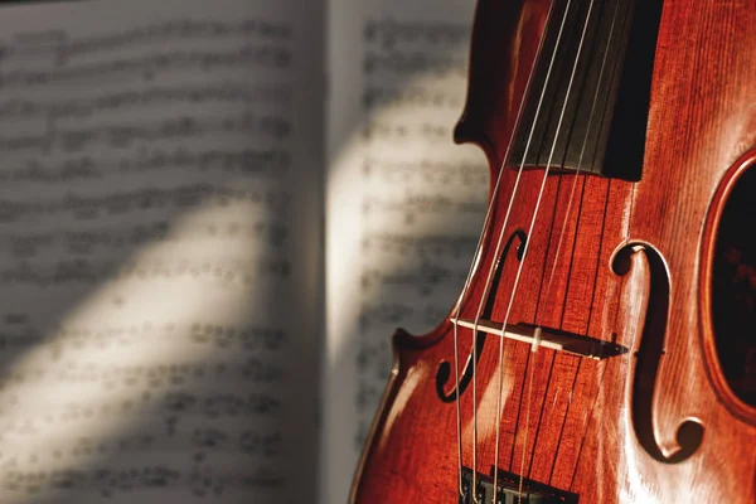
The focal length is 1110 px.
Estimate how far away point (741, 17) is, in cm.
25.8
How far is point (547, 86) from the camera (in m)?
0.295
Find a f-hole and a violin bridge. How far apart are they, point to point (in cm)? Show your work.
F-hole: pixel (653, 359), depth ≈ 25.7 cm
Violin bridge: pixel (547, 338), depth ≈ 27.1 cm
Offset in the image plane ≈ 2.3 cm
Depth offset = 27.1 - 25.7 = 1.4 cm
Total distance = √(offset in the image plane² + depth offset²) = √(2.3² + 1.4²) = 2.7 cm
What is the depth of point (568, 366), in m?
0.268
